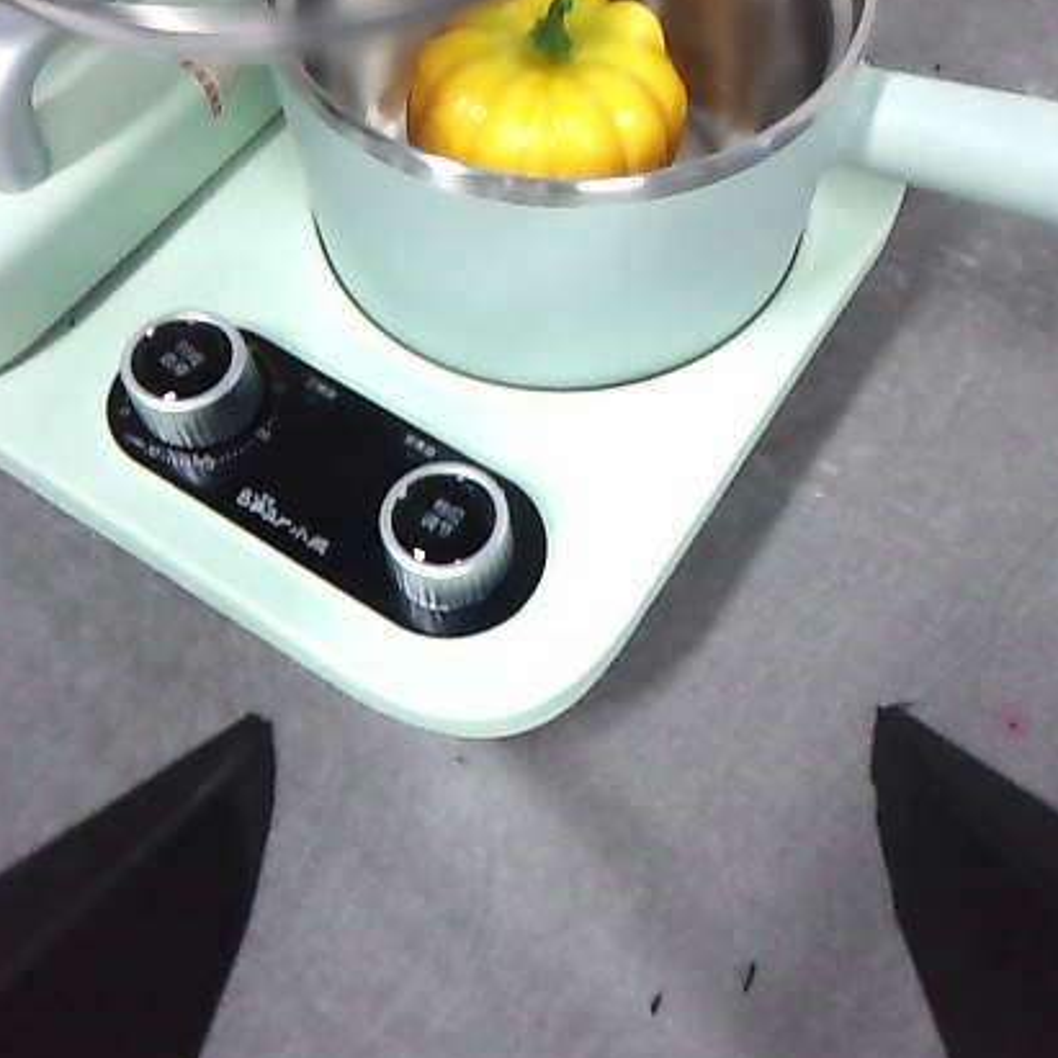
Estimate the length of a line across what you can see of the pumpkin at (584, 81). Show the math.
Physical span ≈ 7.7 cm
Edge pixels: (414, 71), (687, 88)
Span in pixels = √((687 − 414)² + (88 − 71)²) = 274 px
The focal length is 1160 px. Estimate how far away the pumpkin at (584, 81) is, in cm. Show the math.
Distance from the camera = focal length × physical span ÷ span in pixels = 1160 × 7.7 ÷ 274 = 32.6 cm
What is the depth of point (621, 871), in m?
0.32
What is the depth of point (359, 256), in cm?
31.3
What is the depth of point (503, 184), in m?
0.26
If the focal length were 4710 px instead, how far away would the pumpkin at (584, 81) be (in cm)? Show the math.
Distance from the camera = focal length × physical span ÷ span in pixels = 4710 × 7.7 ÷ 274 = 132.4 cm
